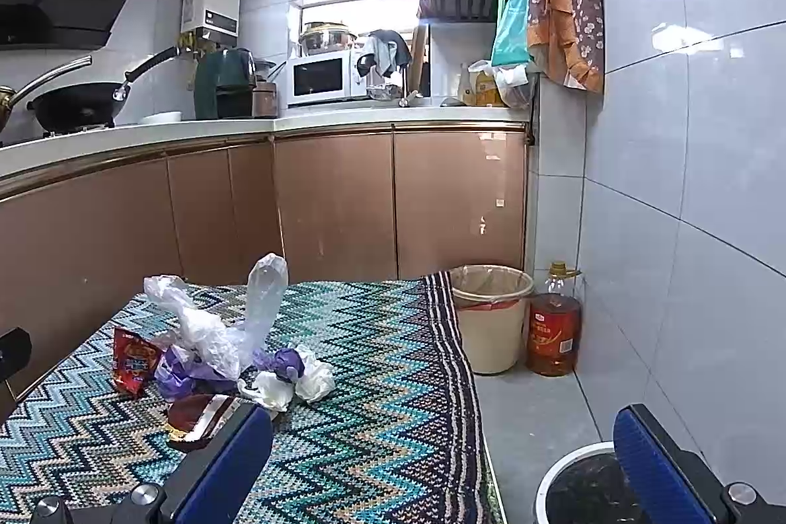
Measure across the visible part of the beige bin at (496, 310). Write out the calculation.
Actual size ≈ 35.6 cm
Opposite edges: (491, 265), (491, 373)
Size in pixels = 373 - 265 = 108 px
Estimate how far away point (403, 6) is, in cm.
164.7
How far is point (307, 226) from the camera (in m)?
1.43
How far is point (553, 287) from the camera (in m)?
1.19
